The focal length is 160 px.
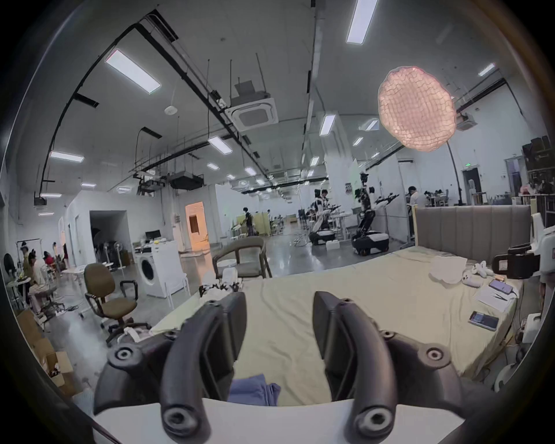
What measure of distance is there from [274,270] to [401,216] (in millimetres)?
2768

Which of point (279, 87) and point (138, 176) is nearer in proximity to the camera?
point (279, 87)

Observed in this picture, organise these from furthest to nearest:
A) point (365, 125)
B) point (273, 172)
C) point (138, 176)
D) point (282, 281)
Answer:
1. point (273, 172)
2. point (365, 125)
3. point (138, 176)
4. point (282, 281)

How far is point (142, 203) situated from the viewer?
583.6cm

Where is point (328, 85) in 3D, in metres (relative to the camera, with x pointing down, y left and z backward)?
(-4.689, -1.725, -4.160)

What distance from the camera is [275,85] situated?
4101 mm

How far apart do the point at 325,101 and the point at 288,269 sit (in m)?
6.221

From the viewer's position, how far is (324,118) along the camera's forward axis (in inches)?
149.45

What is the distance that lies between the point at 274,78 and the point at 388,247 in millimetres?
5491

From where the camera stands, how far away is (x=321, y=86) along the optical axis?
13.886ft

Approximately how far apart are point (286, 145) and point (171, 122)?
5.768m

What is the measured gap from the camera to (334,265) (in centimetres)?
267.9

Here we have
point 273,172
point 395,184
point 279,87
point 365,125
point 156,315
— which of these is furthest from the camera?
point 273,172

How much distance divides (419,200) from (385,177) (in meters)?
0.928

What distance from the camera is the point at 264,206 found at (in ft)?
27.261

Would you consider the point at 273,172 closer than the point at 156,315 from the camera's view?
No

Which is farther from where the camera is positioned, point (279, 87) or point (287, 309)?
point (279, 87)

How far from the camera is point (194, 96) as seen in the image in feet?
12.380

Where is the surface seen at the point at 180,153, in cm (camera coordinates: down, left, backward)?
(-240.1, 339.3, -475.9)

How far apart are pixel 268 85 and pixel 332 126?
10.867ft

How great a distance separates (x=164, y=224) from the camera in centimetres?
668.1

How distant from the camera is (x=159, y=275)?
196.7 cm

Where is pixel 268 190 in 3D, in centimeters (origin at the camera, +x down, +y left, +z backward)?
(-165.5, 49.3, -836.7)
